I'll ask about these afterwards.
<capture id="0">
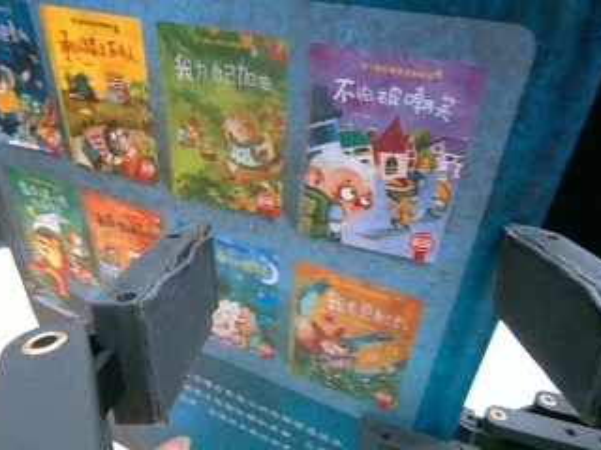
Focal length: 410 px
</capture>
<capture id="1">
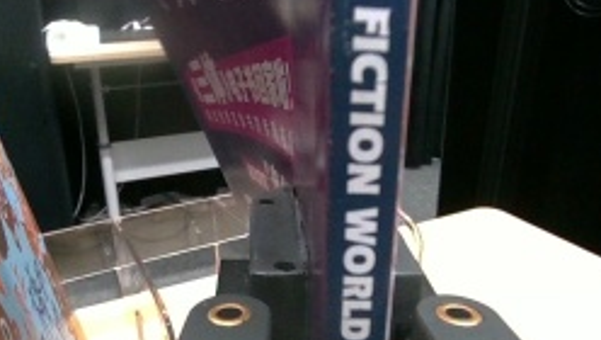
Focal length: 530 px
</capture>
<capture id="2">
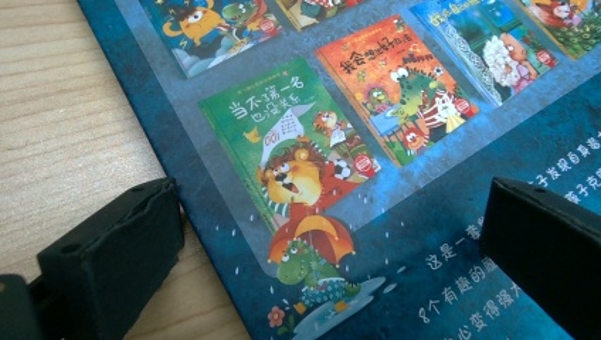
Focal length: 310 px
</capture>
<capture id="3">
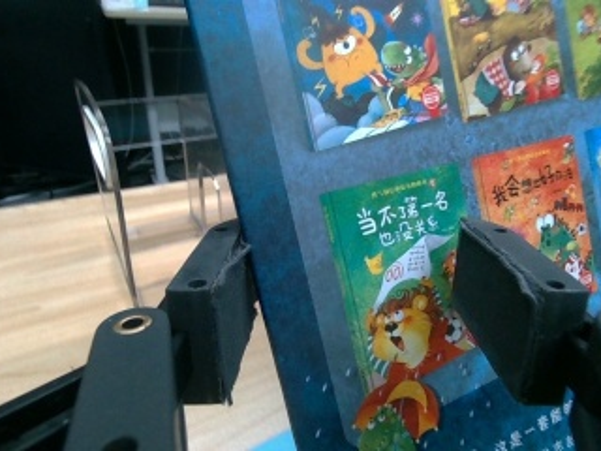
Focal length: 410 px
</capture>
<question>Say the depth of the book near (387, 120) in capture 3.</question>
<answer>Approximately 0.091 m.</answer>
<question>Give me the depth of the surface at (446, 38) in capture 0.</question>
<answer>It's about 0.095 m away.</answer>
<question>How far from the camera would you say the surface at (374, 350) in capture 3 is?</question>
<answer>Estimated at 0.088 m.</answer>
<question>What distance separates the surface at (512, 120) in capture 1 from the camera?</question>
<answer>The depth is 1.493 m.</answer>
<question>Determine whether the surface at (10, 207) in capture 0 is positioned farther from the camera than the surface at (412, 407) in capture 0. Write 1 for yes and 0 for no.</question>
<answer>1</answer>
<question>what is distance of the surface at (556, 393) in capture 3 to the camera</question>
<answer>That's 0.066 m.</answer>
